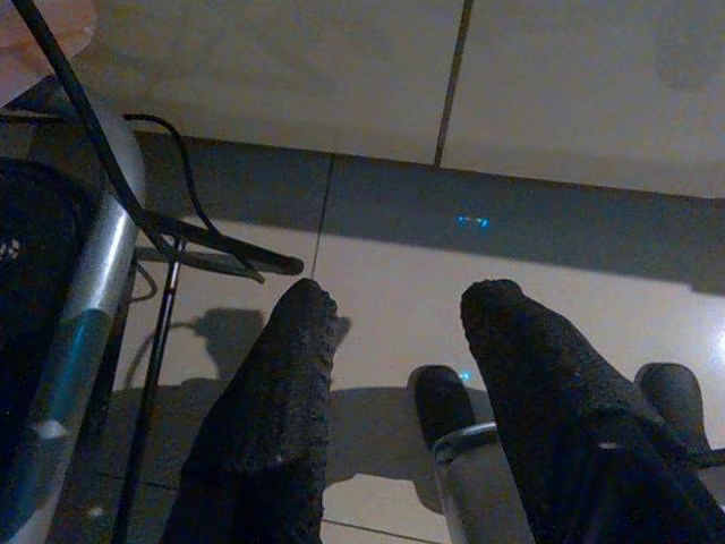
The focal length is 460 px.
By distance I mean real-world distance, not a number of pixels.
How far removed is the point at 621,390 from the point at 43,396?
25.5cm

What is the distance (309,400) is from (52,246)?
0.858 feet

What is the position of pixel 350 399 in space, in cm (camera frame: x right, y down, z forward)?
(-2.2, 17.7, 63.1)

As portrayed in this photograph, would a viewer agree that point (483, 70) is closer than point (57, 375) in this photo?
No

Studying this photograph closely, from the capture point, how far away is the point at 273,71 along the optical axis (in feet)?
1.395

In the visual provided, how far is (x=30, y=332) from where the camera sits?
0.827 ft

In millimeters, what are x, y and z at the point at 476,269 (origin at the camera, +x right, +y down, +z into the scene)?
(153, -3, 640)

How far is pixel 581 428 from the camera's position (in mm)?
61

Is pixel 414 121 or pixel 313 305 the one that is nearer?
pixel 313 305

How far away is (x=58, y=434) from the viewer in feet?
0.728

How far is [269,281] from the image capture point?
0.665 meters

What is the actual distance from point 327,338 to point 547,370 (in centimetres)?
4.0

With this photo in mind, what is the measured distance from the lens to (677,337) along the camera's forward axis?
0.600 m

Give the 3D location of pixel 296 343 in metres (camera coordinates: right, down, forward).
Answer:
(-0.012, 0.012, 0.075)

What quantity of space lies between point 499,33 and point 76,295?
0.325 metres

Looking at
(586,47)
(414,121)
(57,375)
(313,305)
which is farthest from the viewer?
(414,121)

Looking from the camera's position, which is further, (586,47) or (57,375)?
(586,47)

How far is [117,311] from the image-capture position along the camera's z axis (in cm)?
26.0

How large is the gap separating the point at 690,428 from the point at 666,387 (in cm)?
5.2

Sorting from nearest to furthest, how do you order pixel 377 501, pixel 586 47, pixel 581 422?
pixel 581 422
pixel 586 47
pixel 377 501

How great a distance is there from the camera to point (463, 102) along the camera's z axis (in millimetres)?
426

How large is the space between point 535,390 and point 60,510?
10.53 inches

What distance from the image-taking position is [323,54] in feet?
1.279
